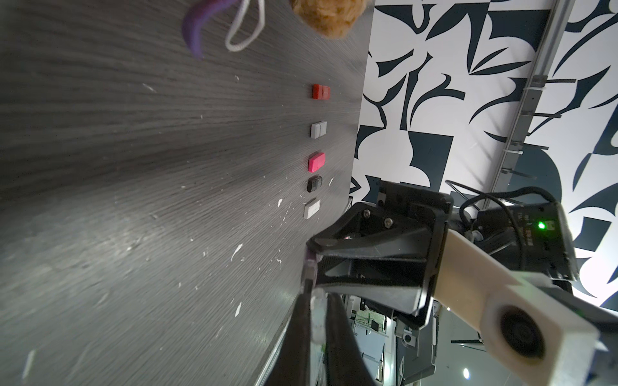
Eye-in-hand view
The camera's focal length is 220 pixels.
<question>Do you think the spot at (435, 211) or the spot at (142, 287) is closer to the camera?
A) the spot at (142, 287)
B) the spot at (435, 211)</question>
<answer>A) the spot at (142, 287)</answer>
<question>I'd like the distance from the camera to the spot at (270, 268).
A) 39.6 cm
B) 61.8 cm
C) 25.4 cm</question>
<answer>C) 25.4 cm</answer>
<question>Give me the range from the camera to the spot at (71, 61).
A) 7.2 cm
B) 12.4 cm</question>
<answer>A) 7.2 cm</answer>
<question>depth from camera for the spot at (198, 117)
A) 26.1 cm
B) 12.2 cm</question>
<answer>B) 12.2 cm</answer>
<question>What distance separates the spot at (170, 309) from the camera?
A) 6.0 cm
B) 56.4 cm
C) 26.8 cm
D) 12.7 cm</question>
<answer>D) 12.7 cm</answer>
<question>Give an estimate of the distance between the spot at (435, 211) and the spot at (170, 309).
A) 12.0 cm
B) 17.6 cm</question>
<answer>B) 17.6 cm</answer>
<question>Determine whether the spot at (546, 80) is positioned at a distance of less than 92 cm from the camera.
A) Yes
B) No</question>
<answer>A) Yes</answer>
